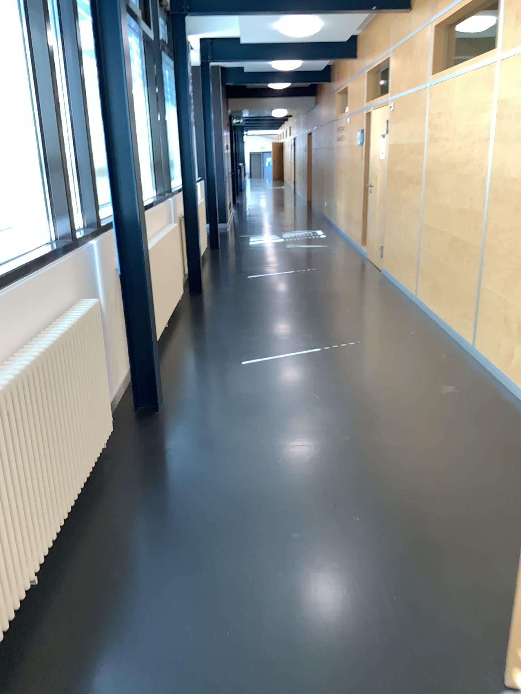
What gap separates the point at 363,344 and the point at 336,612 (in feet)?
9.47

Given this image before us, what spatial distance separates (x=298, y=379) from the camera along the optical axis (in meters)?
4.06

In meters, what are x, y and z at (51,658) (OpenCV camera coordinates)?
(-0.67, 1.02, 1.86)

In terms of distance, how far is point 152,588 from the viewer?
2135 millimetres

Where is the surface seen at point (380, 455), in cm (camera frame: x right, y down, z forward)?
(63, 61, 302)

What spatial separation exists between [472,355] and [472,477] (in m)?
1.81

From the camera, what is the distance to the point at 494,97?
393 cm

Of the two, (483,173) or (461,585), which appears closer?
(461,585)

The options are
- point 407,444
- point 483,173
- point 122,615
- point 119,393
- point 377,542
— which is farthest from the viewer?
point 483,173

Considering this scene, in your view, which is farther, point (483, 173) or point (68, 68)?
point (483, 173)

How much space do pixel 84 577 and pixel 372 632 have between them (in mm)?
1074

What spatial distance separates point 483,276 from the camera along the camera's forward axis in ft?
13.9

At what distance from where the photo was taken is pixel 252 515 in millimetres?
2557

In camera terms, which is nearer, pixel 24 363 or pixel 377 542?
pixel 24 363

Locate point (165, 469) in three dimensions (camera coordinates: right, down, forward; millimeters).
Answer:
(-476, 658, 2941)

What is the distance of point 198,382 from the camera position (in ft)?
13.3

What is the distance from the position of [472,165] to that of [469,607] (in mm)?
3305

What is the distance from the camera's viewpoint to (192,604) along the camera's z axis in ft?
6.75

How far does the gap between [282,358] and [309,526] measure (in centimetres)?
209

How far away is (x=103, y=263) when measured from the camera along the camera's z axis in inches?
135

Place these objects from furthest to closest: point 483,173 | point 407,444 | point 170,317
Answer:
point 170,317, point 483,173, point 407,444

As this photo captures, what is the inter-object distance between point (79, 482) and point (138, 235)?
149 centimetres

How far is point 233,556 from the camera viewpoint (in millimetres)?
2303
